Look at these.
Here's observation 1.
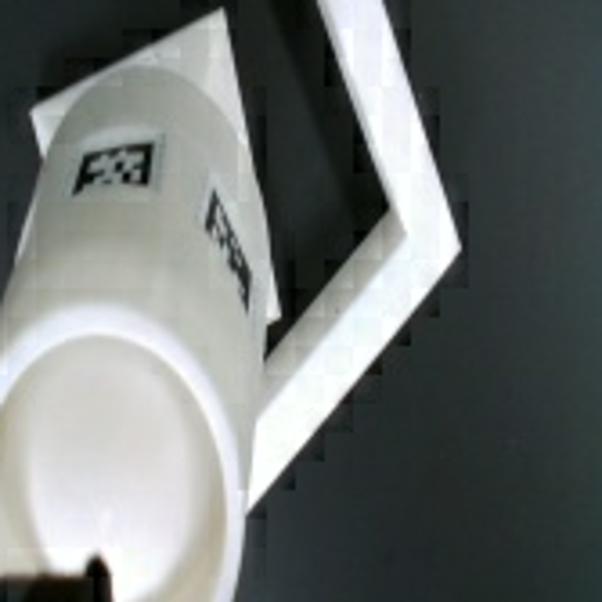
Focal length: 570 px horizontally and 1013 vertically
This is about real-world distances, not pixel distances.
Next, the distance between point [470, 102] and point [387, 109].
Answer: 6.0 centimetres.
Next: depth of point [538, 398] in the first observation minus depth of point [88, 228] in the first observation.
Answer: 18.3 centimetres.
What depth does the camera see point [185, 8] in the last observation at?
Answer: 25.8 centimetres.
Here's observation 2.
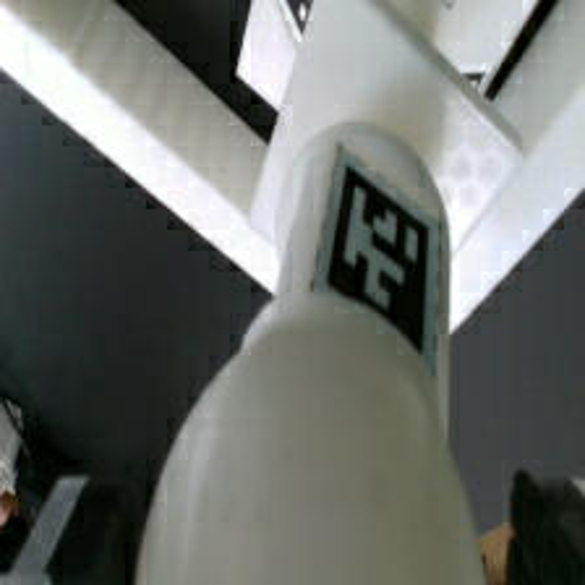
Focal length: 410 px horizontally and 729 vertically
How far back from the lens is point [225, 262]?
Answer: 24.1 centimetres.
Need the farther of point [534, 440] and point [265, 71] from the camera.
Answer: Point [534, 440].
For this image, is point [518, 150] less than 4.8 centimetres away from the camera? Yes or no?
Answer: No.
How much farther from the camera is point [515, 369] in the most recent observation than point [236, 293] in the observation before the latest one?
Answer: 8.3 centimetres.
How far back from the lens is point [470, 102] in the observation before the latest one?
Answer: 28.3 centimetres.
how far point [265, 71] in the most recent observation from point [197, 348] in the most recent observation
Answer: 15.4 centimetres.
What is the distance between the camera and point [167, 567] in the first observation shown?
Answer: 14.1 centimetres.
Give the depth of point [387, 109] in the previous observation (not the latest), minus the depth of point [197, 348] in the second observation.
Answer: -4.1 centimetres.
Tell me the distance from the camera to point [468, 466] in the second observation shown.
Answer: 28.8 centimetres.
